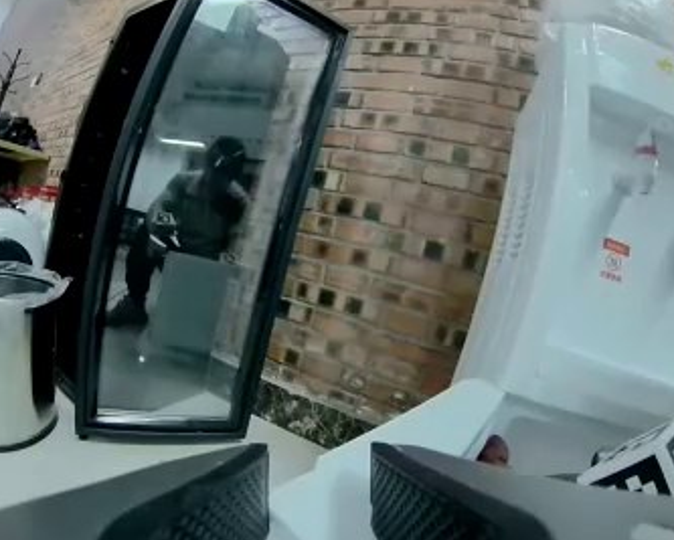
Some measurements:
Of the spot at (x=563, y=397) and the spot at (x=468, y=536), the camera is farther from the spot at (x=563, y=397).
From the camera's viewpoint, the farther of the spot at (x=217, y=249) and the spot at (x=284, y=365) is the spot at (x=284, y=365).
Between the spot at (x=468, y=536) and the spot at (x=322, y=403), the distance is 756 millimeters.
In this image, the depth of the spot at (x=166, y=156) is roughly 507 millimeters.
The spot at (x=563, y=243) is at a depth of 268 millimeters.
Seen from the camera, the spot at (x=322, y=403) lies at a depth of 743 millimeters.
